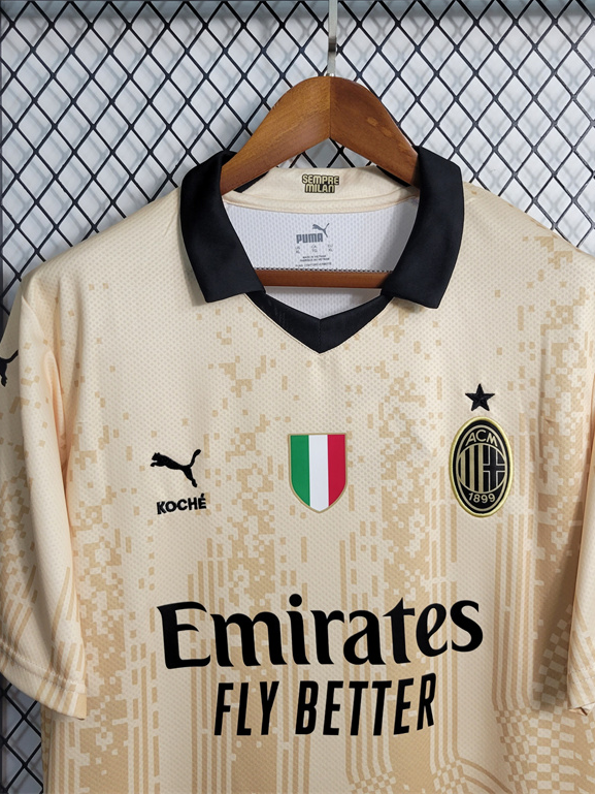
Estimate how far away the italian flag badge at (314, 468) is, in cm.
71.0
